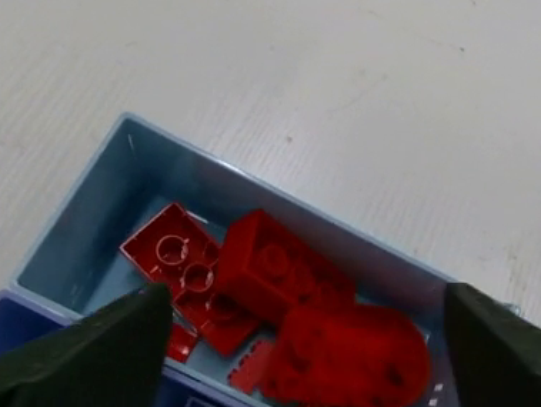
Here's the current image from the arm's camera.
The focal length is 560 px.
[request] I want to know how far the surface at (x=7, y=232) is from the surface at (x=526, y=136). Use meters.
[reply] The surface at (x=7, y=232) and the surface at (x=526, y=136) are 0.278 m apart.
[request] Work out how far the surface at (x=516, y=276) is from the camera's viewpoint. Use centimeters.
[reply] The z-distance from the camera to the surface at (x=516, y=276) is 28.6 cm.
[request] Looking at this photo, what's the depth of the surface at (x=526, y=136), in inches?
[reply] The surface at (x=526, y=136) lies at roughly 12.4 in from the camera.
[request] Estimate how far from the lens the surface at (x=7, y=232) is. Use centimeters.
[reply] The surface at (x=7, y=232) has a depth from the camera of 26.4 cm.
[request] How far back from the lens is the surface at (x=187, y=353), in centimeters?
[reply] The surface at (x=187, y=353) has a depth from the camera of 23.7 cm.
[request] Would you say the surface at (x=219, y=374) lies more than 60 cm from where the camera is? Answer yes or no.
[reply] No.
